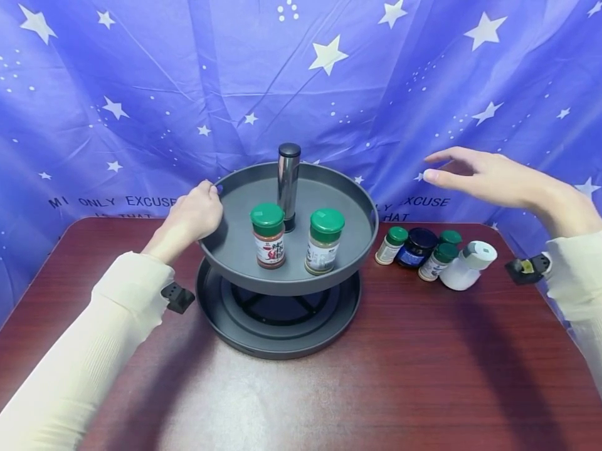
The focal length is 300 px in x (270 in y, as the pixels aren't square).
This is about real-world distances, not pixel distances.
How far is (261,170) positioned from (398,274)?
371 millimetres

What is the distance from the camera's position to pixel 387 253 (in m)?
0.604

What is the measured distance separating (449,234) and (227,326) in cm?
45.2

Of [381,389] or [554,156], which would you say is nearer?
[381,389]

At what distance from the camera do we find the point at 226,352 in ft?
1.577

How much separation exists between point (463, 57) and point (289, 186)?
1.145 ft

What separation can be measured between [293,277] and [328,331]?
20.5 cm

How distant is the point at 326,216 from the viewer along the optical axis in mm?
316

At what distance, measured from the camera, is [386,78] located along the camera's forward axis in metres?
0.424

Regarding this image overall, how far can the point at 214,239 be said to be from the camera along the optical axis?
0.413m

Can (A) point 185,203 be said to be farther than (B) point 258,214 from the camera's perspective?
Yes

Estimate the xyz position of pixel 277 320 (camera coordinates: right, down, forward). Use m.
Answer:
(-0.041, 0.185, 0.516)

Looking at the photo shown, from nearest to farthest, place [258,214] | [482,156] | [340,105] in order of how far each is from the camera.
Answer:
1. [258,214]
2. [482,156]
3. [340,105]

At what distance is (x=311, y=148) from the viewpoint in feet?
1.678

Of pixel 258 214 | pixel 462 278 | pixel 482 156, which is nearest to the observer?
pixel 258 214

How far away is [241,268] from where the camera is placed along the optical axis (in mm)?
379

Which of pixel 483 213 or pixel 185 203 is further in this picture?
pixel 483 213

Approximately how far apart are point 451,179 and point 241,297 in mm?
403

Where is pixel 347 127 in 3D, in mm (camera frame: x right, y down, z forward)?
(74, -178, 489)

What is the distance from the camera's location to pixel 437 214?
70.6 cm

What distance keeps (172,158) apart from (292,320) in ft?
1.288

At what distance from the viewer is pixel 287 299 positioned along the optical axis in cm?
55.3

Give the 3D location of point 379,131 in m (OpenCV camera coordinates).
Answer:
(0.137, -0.186, 0.534)
